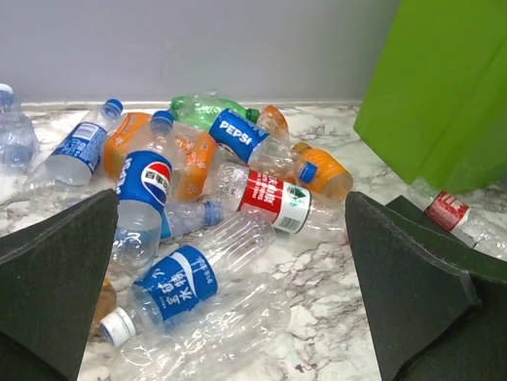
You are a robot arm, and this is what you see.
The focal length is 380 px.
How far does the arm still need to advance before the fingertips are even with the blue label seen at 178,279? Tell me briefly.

Around 6.7 cm forward.

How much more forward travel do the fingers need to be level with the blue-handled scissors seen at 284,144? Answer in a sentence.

I can't find the blue-handled scissors in this picture.

